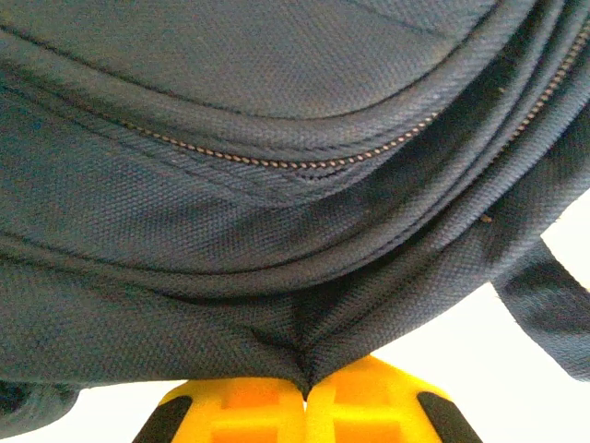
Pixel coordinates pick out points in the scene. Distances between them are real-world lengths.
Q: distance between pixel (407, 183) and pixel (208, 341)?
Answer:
Estimated: 48 mm.
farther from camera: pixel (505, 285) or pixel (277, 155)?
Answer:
Pixel (505, 285) is further.
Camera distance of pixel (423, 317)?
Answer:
Somewhere near 71 mm.
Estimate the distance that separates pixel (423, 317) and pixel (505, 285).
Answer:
Somewhere around 80 mm.
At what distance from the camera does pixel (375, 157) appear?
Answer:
Its depth is about 63 mm.
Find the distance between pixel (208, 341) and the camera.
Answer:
That's 66 mm.
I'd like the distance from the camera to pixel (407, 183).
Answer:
It's roughly 70 mm from the lens.
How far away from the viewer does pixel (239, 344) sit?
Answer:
Roughly 67 mm.
